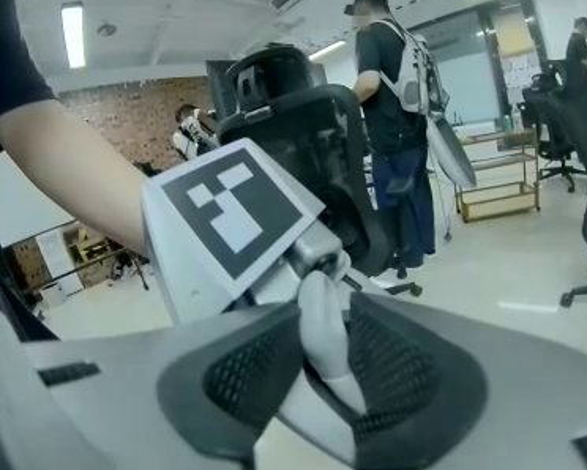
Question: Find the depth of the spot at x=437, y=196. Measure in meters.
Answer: Its depth is about 2.30 metres.

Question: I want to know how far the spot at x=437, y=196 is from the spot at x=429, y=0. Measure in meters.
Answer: They're about 3.62 metres apart.

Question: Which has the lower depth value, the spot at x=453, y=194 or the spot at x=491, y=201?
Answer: The spot at x=491, y=201.

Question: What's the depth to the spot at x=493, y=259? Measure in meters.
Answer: It's 1.24 metres away.

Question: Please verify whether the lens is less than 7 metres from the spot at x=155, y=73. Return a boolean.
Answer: True

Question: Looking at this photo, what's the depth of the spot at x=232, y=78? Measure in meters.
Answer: Roughly 0.64 metres.

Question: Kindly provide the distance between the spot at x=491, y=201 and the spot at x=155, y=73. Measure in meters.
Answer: Close to 4.69 metres.

